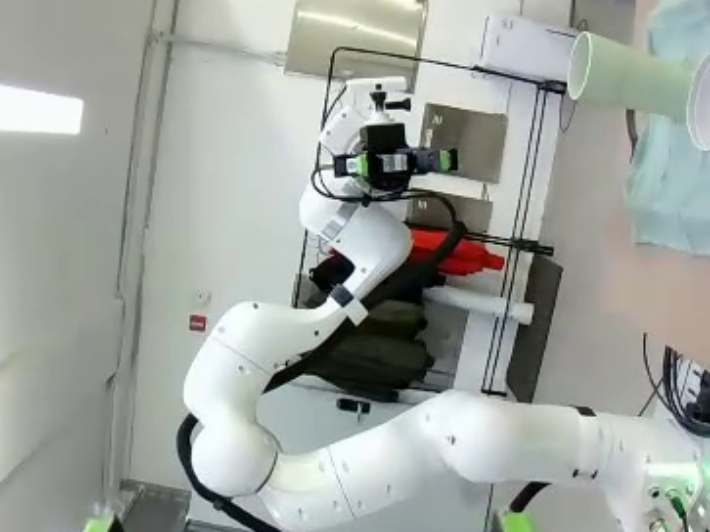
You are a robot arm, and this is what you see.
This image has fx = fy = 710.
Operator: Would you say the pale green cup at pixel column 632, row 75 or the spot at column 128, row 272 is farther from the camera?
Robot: spot at column 128, row 272
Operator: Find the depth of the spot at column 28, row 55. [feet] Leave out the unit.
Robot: 7.5
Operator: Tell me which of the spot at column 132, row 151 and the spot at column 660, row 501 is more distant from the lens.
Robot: spot at column 132, row 151
